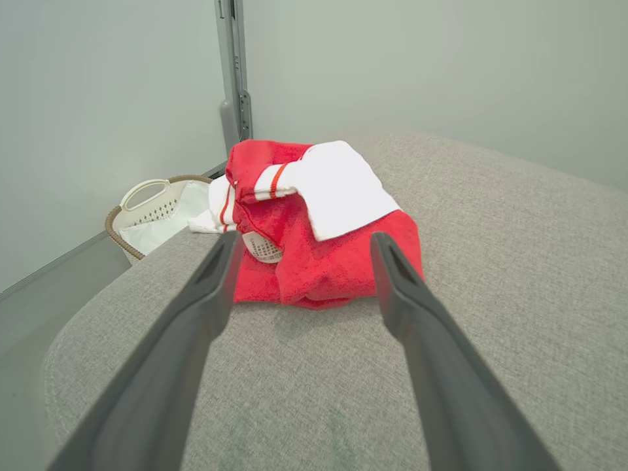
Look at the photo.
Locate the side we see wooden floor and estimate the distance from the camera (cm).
not in the image
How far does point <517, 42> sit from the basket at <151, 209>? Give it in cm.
76.5
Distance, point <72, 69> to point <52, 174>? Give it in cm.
18.1
